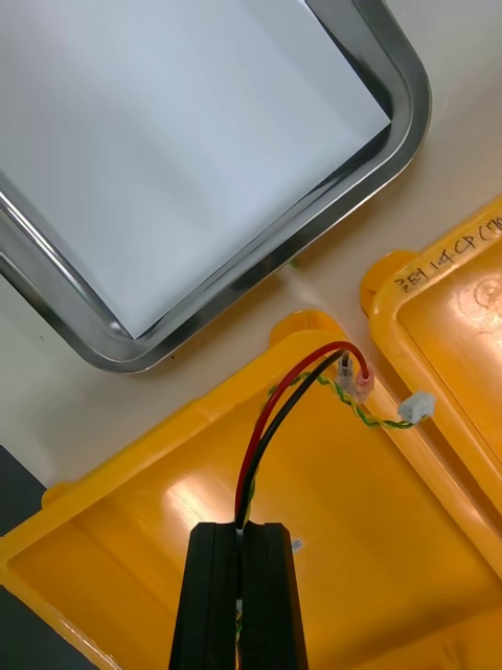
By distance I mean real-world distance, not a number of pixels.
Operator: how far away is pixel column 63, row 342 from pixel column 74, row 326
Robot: 1.8 inches
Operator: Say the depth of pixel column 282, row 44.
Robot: 9.0 inches
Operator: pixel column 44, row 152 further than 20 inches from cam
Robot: nope
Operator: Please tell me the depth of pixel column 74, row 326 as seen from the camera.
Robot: 10.6 inches
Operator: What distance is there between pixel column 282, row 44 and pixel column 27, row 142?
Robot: 6.6 inches
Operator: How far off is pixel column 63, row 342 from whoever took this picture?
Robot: 12.0 inches
